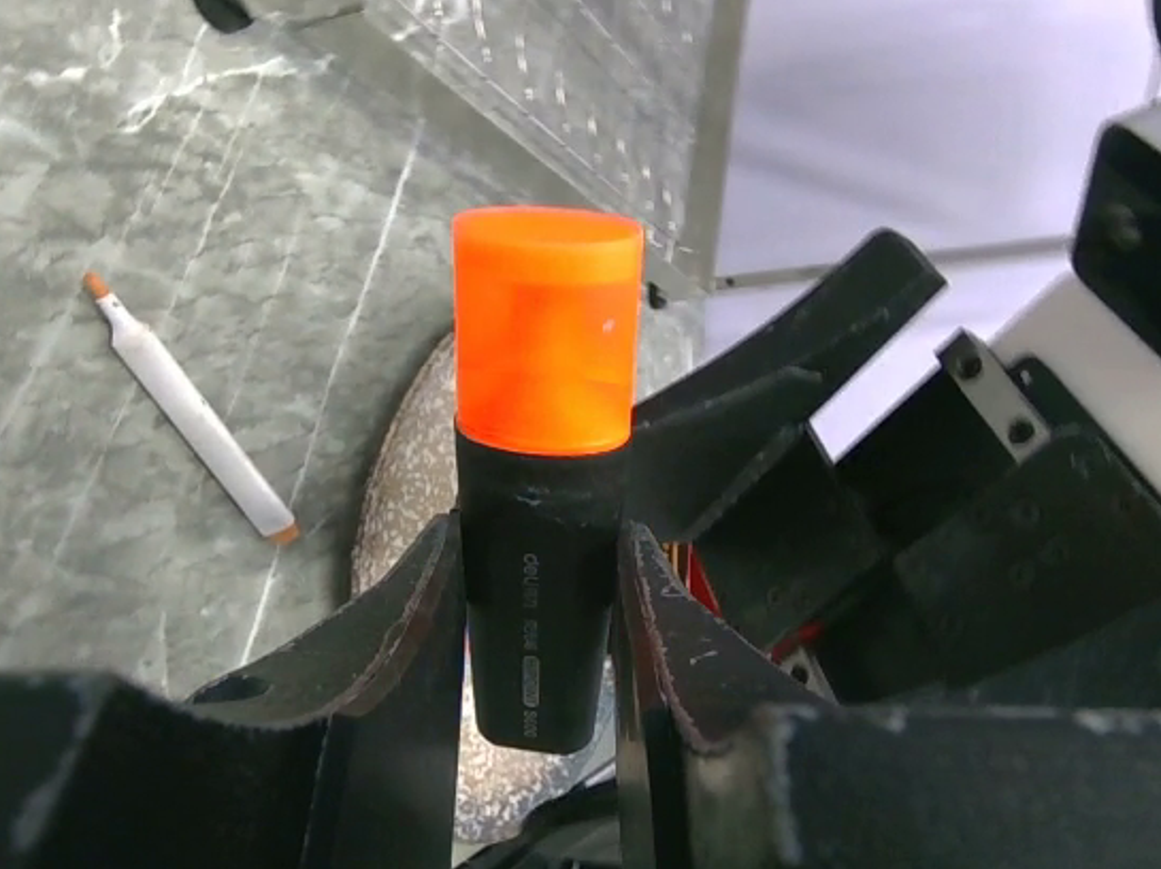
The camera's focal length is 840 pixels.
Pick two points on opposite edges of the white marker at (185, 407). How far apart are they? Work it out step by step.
Real span ≈ 11.6 cm
Edge pixels: (83, 277), (290, 540)
Span in pixels = √((290 - 83)² + (540 - 277)²) = 335 px
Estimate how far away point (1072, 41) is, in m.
0.652
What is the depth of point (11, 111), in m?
0.228
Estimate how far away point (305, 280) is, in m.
0.324
